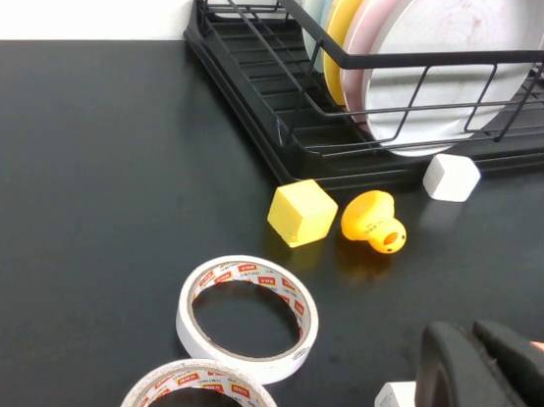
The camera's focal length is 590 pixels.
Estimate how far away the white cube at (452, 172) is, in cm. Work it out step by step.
True size ~ 4.1 cm
Edge pixels: (449, 200), (454, 156)
Apparent size = sqrt((454 - 449)**2 + (200 - 156)**2) = 44 px
Depth = focal length * true size / apparent size = 590 * 4.1 / 44 = 55.0 cm
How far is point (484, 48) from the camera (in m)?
0.554
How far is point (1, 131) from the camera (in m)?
0.512
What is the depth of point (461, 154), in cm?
58.2
